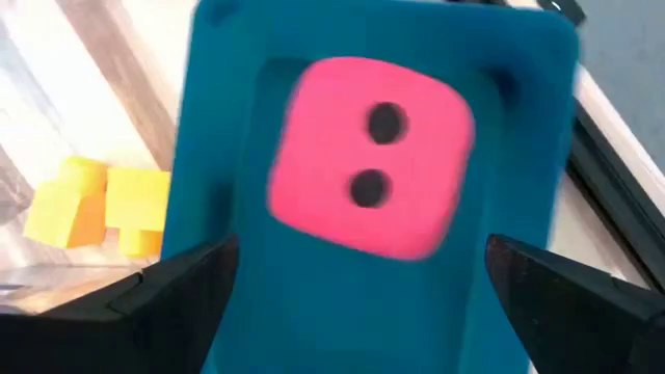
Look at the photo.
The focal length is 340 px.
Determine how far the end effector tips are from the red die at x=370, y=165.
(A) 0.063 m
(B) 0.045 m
B

